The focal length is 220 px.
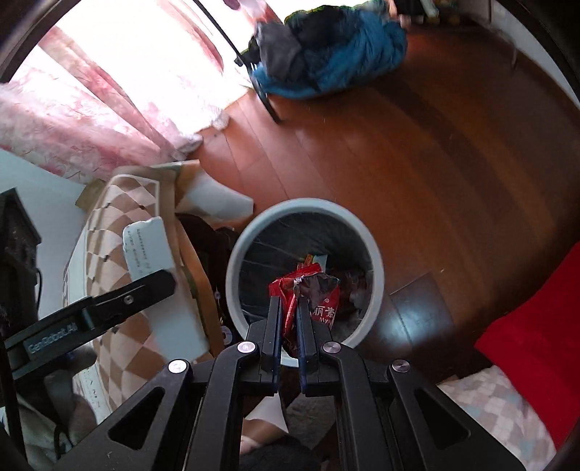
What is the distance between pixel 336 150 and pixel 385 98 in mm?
300

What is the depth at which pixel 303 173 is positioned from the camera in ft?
2.24

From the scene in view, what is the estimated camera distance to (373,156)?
1.952ft

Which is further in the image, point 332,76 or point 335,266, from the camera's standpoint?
point 332,76

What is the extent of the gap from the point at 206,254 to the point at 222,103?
0.77 m

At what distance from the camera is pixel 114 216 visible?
321 millimetres

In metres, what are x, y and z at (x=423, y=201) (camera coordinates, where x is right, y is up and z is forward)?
(0.361, 0.121, 0.513)

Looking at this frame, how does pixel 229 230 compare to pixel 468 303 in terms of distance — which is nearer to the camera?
pixel 468 303

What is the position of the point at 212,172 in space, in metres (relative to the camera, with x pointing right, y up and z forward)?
(-0.314, 0.313, 0.867)

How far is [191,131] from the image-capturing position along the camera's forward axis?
914 millimetres

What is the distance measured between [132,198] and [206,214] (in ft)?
0.86

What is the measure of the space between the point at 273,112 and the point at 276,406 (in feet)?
2.90

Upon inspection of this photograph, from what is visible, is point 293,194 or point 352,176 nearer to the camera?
point 352,176

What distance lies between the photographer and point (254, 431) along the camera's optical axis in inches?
10.07

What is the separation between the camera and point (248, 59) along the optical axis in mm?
676

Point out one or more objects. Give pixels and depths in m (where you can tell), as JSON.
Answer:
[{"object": "bin", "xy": [377, 283], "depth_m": 0.274}, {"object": "wrapper", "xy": [319, 297]}]

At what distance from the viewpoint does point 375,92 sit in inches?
24.93

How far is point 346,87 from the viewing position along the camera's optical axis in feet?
2.09
